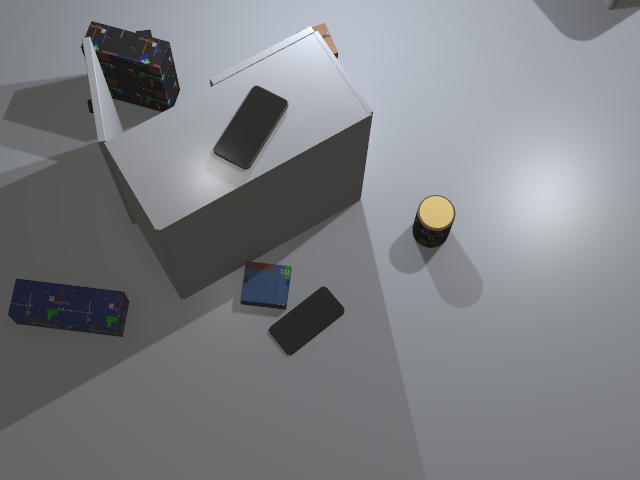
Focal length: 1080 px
What's the depth to the box seen at <265, 285>? Roughly is fine. Answer: 2.1 m
What's the camera depth reading for the phone seen at <251, 127>? Roughly is fine. Answer: 1.8 m
How far away does the can seen at <433, 221> sit from the point where this was shot? Roughly is fine. Answer: 2.1 m
Would the spot at <290, 214> be more than 3 m from the camera in this shot? Answer: nope
What is the depth value of the spot at <330, 372>? Roughly is fine. Answer: 2.1 m
Any idea how far the box seen at <265, 285> is from the phone seen at <251, 127>? Roughly is fine. Answer: 0.4 m
I want to know how far the spot at <71, 160> is from the camera. Roughly is fine. Answer: 2.2 m
